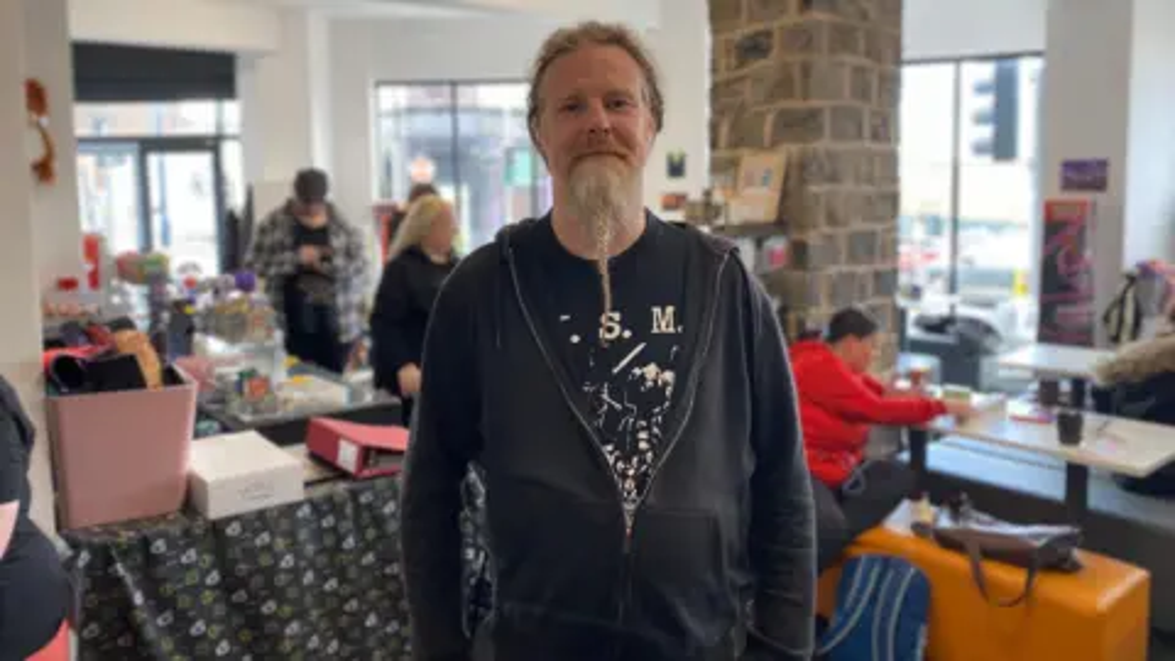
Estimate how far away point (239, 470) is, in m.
2.39
